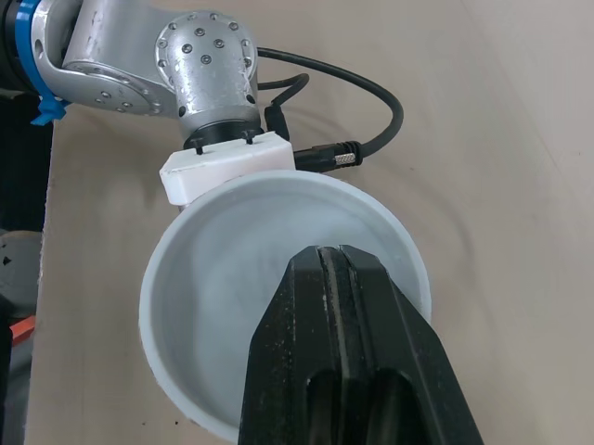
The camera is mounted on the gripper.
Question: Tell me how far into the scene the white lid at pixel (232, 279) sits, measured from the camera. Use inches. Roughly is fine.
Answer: 4 inches.

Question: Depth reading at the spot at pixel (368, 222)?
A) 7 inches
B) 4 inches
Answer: B

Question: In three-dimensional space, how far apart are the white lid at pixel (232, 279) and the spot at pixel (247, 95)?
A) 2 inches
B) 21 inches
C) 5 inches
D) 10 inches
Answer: C

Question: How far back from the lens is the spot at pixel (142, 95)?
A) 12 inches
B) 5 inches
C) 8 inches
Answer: C

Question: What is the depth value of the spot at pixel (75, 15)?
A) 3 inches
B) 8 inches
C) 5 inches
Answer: B

